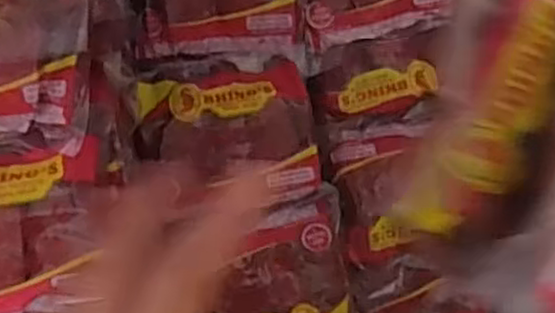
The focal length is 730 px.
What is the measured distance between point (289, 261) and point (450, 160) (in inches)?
10.99

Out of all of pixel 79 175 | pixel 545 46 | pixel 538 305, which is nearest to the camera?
pixel 538 305

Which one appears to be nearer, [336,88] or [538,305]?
[538,305]

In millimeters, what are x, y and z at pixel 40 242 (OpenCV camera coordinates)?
(-132, 48, 402)

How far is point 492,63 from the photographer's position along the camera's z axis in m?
0.276

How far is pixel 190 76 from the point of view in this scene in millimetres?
534

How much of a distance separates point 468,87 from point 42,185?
24.4cm

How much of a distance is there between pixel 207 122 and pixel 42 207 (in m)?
0.153

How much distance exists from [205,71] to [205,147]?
59 millimetres

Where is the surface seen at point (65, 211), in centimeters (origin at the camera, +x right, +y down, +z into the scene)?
(-11.9, 3.1, 40.6)

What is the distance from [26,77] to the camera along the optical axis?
410 mm

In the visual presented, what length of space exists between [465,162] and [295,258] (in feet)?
0.916

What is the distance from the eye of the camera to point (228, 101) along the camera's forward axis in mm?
524

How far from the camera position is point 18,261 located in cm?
40.7

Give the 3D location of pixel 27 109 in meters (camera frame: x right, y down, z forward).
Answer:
(-0.145, -0.027, 0.416)

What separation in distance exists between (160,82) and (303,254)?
0.165 m

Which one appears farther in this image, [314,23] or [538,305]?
[314,23]

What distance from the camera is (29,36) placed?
41.2 centimetres

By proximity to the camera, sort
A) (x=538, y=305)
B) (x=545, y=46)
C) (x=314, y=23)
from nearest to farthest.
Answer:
(x=538, y=305)
(x=545, y=46)
(x=314, y=23)

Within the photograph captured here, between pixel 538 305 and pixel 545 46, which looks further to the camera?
pixel 545 46

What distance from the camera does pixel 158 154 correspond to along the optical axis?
1.691ft

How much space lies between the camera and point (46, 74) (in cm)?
41.5

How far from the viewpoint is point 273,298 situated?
0.534m
